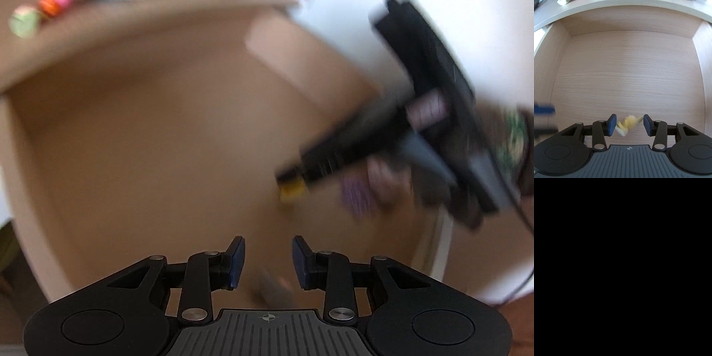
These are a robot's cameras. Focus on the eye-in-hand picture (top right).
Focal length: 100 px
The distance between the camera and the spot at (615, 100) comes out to 19 centimeters.
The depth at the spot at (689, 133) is 6 centimeters.
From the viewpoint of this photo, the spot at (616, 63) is 21 centimeters away.
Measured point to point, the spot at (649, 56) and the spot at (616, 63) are 7 centimeters apart.
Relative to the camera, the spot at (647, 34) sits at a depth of 22 centimeters.
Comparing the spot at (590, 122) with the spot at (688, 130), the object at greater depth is the spot at (590, 122).
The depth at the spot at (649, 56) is 21 centimeters.
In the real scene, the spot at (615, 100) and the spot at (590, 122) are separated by 7 centimeters, point to point.
